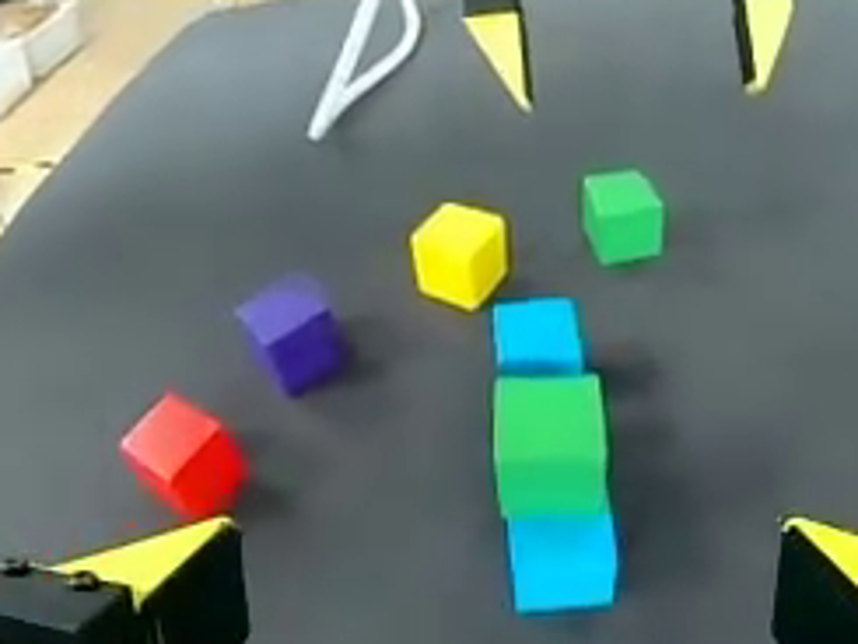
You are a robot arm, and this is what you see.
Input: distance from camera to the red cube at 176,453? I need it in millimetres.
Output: 226 millimetres
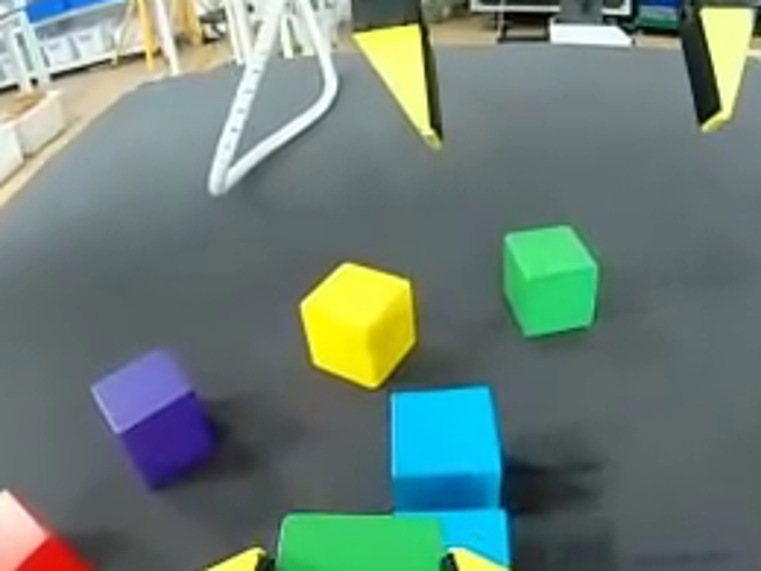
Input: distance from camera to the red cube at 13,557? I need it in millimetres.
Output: 148 millimetres
